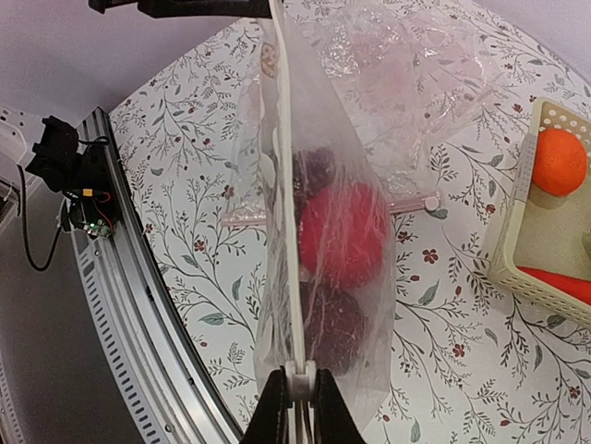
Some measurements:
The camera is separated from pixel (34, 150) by 30.7 cm.
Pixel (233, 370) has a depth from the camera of 31.6 cm.
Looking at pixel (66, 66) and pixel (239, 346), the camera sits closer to pixel (239, 346).
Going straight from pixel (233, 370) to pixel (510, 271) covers 29.3 cm.
